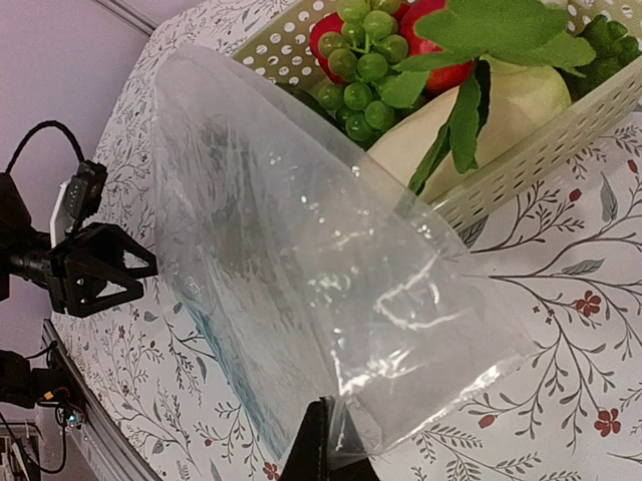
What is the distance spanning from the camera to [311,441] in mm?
70

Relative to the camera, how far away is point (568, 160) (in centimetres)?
18.1

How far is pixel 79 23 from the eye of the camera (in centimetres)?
51.8

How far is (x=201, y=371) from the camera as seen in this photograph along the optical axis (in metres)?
0.298

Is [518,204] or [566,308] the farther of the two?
[518,204]

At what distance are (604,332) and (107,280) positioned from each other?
0.387 metres

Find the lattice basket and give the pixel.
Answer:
[561,139]

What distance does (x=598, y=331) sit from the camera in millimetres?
152

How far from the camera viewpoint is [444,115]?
0.521 ft

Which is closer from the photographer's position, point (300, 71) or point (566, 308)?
point (566, 308)

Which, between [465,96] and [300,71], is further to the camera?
[300,71]

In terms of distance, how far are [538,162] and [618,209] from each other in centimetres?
7.1

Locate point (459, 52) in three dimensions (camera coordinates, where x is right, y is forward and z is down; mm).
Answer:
(38, 80, -51)

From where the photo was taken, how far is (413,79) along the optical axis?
0.106 meters

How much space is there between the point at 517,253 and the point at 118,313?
0.458m

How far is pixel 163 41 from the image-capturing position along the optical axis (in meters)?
0.566

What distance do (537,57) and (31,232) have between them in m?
0.431

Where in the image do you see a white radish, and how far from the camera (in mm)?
[502,110], 148 mm

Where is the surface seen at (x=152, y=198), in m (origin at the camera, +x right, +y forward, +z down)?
(-0.222, 0.410, -0.052)
